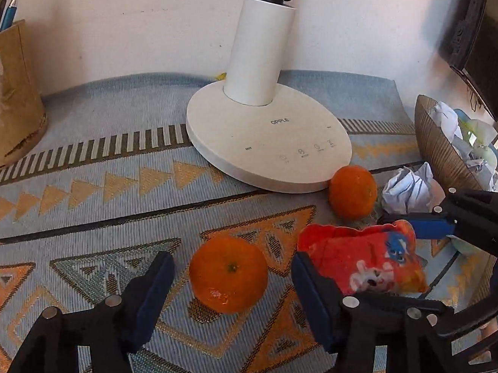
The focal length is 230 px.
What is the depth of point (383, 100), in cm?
32.4
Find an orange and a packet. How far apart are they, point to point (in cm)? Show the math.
Orange: at (228, 275), depth ≈ 9.7 cm
Packet: at (362, 261), depth ≈ 11.1 cm
Gap in the image plane ≈ 7.4 cm
Depth gap = 11.1 − 9.7 = 1.4 cm
Straight-line distance = √(gap in the image plane² + depth gap²) = √(7.4² + 1.4²) = 7.5 cm
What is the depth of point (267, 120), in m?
0.195
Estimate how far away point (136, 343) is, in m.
0.061
